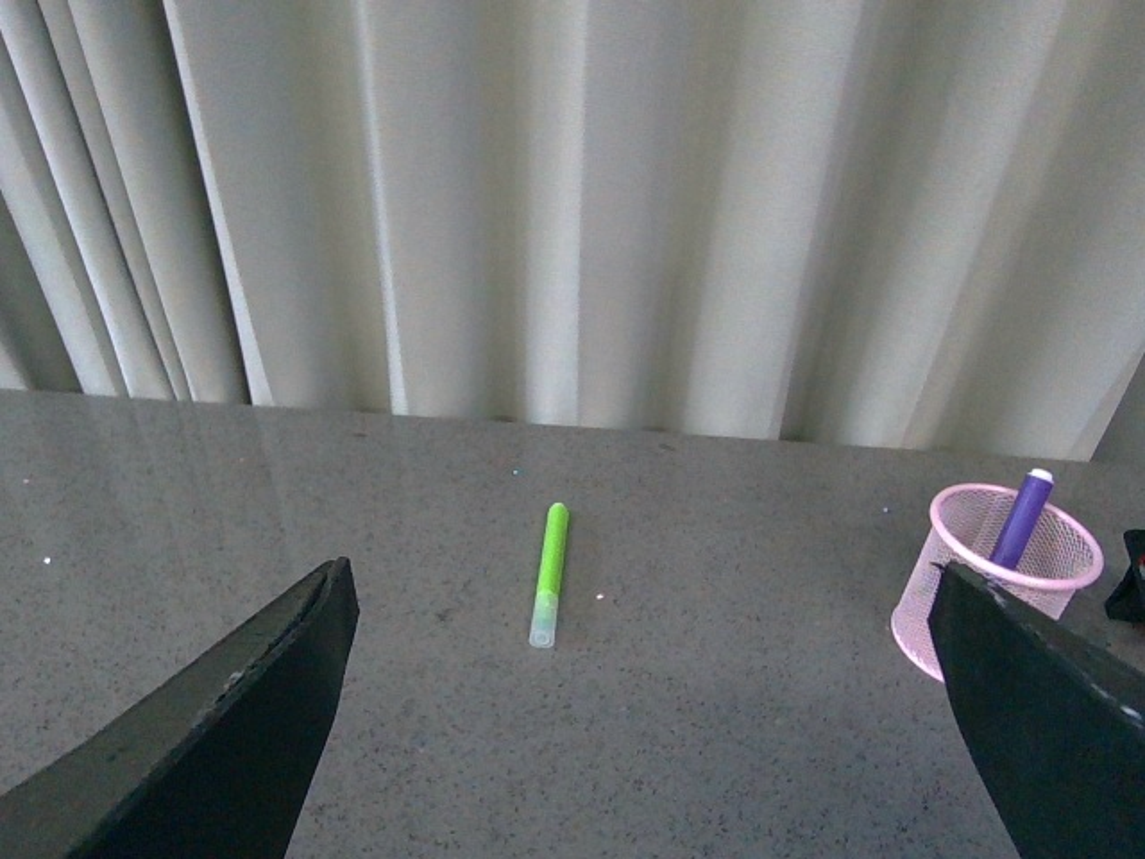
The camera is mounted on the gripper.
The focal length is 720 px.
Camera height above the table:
13.3 inches
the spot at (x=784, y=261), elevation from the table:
6.9 inches
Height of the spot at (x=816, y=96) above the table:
11.8 inches
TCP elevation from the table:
10.6 inches
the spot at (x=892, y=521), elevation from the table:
0.0 inches
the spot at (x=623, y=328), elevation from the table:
4.0 inches
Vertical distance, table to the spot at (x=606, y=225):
7.7 inches
